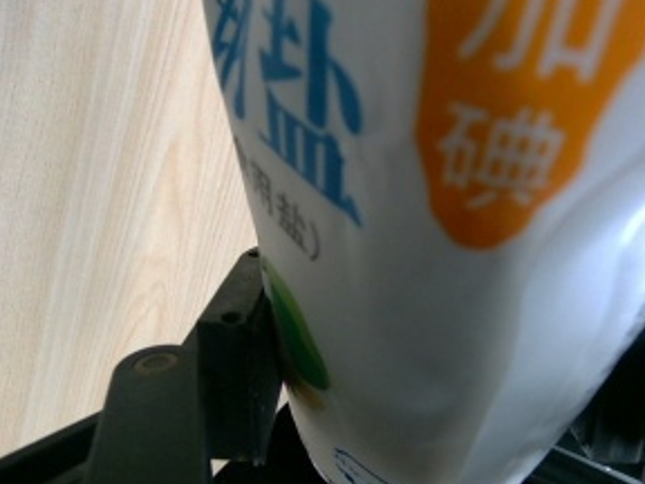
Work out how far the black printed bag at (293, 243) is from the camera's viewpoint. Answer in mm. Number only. not in the image
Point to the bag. (516, 202)
